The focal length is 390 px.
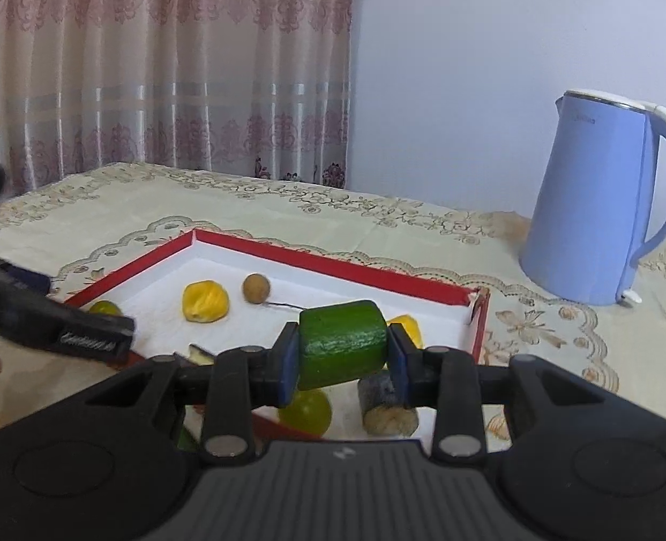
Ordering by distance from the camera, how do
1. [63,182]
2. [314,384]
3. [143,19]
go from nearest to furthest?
[314,384]
[63,182]
[143,19]

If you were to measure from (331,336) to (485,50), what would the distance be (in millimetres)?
1145

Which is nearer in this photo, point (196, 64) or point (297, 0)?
point (196, 64)

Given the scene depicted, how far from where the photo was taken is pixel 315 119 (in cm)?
134.9

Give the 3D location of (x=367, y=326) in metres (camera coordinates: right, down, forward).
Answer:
(0.012, 0.019, 0.136)

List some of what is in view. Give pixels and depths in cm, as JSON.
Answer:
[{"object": "green cucumber chunk", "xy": [342, 342], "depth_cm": 13.2}, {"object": "blue electric kettle", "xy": [601, 205], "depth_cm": 35.0}]

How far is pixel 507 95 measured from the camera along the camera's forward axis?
3.226 ft

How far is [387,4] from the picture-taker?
1.107 metres

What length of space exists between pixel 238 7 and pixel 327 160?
2.176 ft

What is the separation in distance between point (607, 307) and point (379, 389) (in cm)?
31.8

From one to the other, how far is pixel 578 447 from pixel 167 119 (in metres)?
1.199

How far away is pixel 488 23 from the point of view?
0.923m

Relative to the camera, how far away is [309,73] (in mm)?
1251

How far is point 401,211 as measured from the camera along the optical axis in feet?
2.041

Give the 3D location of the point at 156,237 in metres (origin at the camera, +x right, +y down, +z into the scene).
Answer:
(-0.235, -0.040, 0.495)

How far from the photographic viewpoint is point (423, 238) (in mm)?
532

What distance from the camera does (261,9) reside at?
1029mm

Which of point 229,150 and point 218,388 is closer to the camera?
point 218,388
